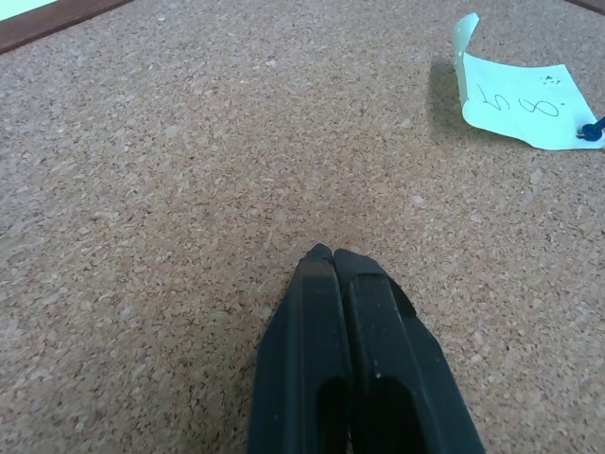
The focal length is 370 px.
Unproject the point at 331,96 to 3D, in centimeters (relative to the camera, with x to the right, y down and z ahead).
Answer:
(1.1, -5.2, 14.5)

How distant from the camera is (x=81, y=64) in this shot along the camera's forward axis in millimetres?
145

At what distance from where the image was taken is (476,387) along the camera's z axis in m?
0.090

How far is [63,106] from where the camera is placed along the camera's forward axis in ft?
0.434

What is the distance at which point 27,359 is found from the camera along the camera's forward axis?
3.41 inches

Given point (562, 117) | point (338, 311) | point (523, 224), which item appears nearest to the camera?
point (338, 311)

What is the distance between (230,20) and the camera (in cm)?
16.9

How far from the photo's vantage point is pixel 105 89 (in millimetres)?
139

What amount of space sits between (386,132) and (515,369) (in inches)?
3.39

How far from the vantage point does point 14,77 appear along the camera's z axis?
0.139m

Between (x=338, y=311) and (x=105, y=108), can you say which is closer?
(x=338, y=311)

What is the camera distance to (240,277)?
0.334ft

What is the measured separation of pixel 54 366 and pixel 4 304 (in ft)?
0.075

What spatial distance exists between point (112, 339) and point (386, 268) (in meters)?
0.074

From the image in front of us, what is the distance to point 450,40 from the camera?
17.3cm

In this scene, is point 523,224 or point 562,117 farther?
point 562,117

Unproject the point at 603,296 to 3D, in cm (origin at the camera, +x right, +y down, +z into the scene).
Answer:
(8.7, 1.9, 10.6)

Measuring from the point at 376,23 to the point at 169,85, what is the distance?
103 millimetres

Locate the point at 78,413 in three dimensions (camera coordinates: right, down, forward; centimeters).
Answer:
(-5.0, 4.1, 8.2)

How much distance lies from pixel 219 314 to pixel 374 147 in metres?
0.078

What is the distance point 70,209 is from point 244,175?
53 millimetres

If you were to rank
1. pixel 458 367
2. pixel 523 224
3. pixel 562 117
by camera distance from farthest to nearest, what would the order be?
1. pixel 562 117
2. pixel 523 224
3. pixel 458 367

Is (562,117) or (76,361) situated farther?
(562,117)
